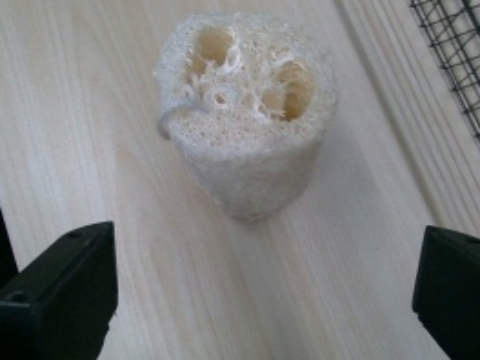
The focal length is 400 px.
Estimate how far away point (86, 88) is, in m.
0.214
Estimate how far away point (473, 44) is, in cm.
21.1
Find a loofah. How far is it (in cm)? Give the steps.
Position in the image: (248, 110)
Edges: (183, 155), (317, 46)
Size in the image = √((317 − 183)² + (155 − 46)²) = 173 px
Physical size ≈ 5.9 cm
Distance = focal length × physical size ÷ size in the image = 400 × 5.9 ÷ 173 = 13.6 cm
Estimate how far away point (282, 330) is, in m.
0.193
